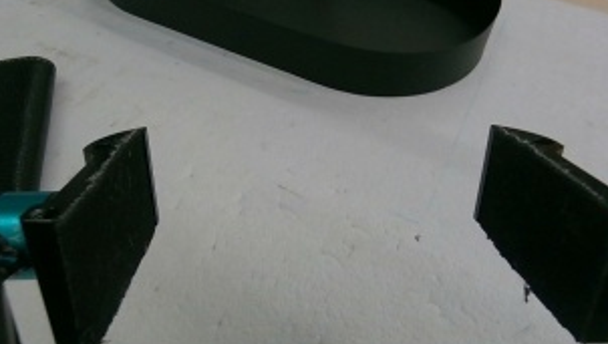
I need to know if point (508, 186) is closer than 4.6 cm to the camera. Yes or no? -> no
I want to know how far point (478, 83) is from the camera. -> 26.8 cm
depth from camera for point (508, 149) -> 10.0 cm
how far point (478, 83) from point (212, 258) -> 18.9 cm
